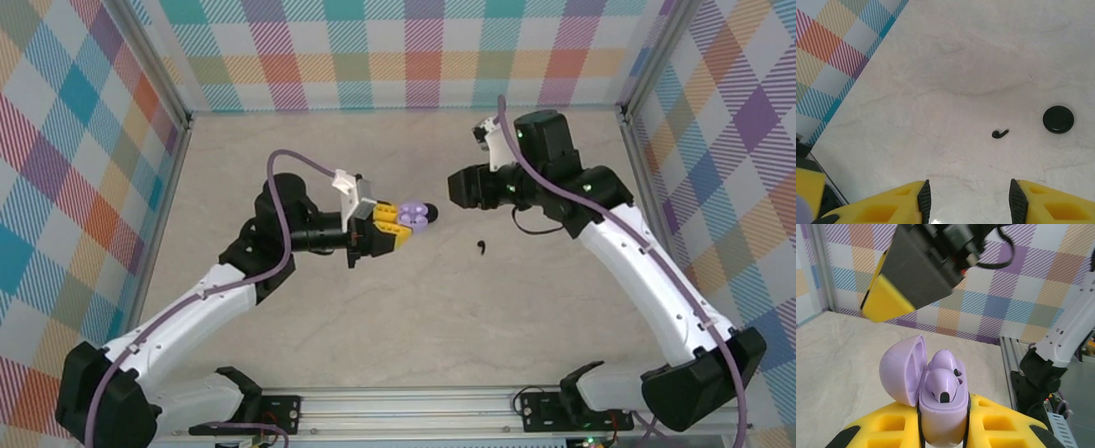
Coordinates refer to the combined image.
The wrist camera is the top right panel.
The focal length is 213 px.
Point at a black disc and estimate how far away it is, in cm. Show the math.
Location: (1058, 119)
Endpoints: (1058, 105), (1058, 133)
Apparent span = 133 - 105 = 28 px
Actual span ≈ 4.8 cm
Depth = focal length × actual span / apparent span = 213 × 4.8 / 28 = 36.5 cm
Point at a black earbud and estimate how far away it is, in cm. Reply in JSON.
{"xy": [998, 135], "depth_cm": 40.2}
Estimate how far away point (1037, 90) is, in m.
0.407
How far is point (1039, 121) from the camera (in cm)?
38.5
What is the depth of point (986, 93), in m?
0.453
